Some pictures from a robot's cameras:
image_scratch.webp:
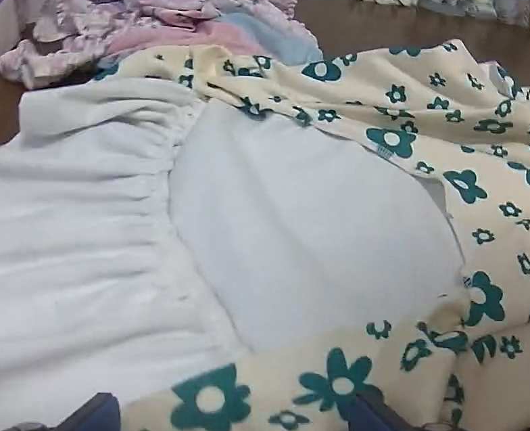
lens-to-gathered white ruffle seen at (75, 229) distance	23.3 centimetres.
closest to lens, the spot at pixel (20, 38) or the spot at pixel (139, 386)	The spot at pixel (139, 386).
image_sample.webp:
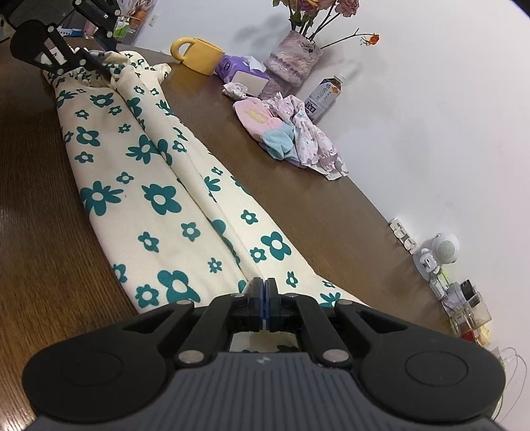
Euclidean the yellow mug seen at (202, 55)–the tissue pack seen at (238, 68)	9.9 centimetres.
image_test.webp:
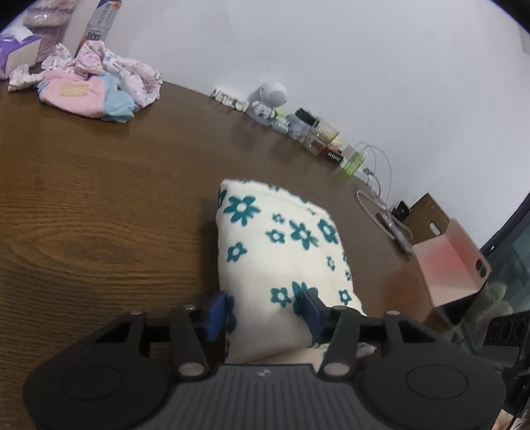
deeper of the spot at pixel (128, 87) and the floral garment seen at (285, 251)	The spot at pixel (128, 87).
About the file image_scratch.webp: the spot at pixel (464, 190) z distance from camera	28.6 centimetres.
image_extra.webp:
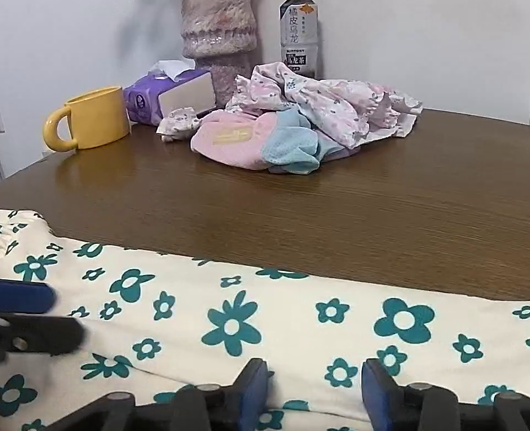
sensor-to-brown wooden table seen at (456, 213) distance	29.1 centimetres.
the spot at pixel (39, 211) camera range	39.0 centimetres.
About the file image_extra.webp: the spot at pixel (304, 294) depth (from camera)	19.7 centimetres.
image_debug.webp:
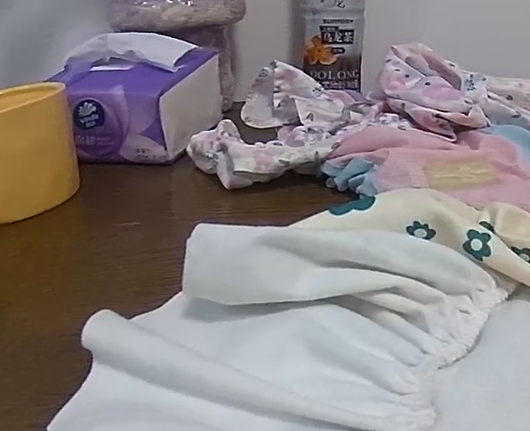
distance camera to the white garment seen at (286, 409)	18.2 centimetres.
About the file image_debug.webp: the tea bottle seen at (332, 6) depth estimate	56.2 centimetres.
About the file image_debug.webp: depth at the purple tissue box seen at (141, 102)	43.1 centimetres.
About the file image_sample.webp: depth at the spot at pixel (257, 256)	19.6 centimetres.
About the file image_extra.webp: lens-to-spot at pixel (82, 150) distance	58.6 centimetres.
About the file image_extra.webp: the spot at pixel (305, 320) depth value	18.4 centimetres.
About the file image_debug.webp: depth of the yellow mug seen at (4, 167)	36.4 centimetres.
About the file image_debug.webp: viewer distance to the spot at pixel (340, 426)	17.8 centimetres.
